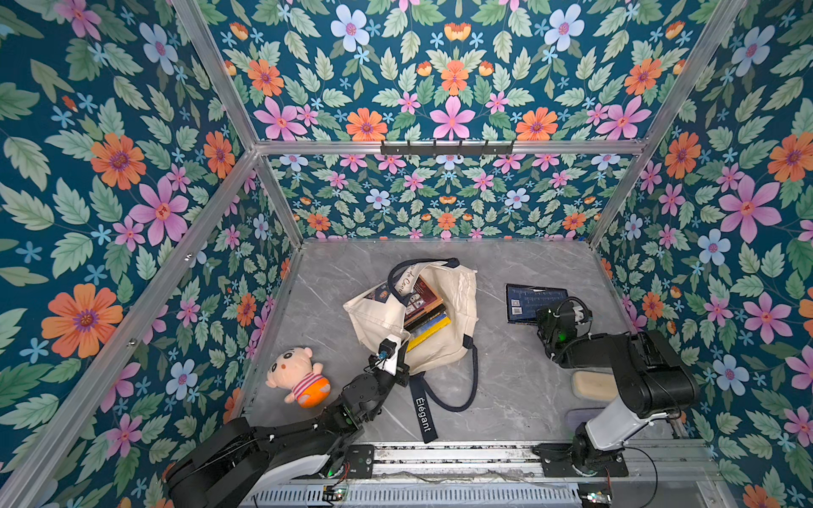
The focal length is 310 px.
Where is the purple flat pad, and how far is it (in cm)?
(573, 417), 78.7 cm
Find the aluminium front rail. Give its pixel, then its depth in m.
(656, 473), 0.693 m
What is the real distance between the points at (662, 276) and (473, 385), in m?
0.65
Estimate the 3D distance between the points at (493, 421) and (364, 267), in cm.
66.3
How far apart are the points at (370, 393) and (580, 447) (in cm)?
46.4
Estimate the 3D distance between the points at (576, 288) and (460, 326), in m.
0.47
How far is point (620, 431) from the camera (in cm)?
56.6
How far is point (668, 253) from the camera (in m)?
0.89
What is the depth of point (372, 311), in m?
0.84
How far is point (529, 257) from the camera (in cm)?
118.0
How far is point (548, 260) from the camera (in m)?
1.17
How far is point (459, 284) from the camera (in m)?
0.90
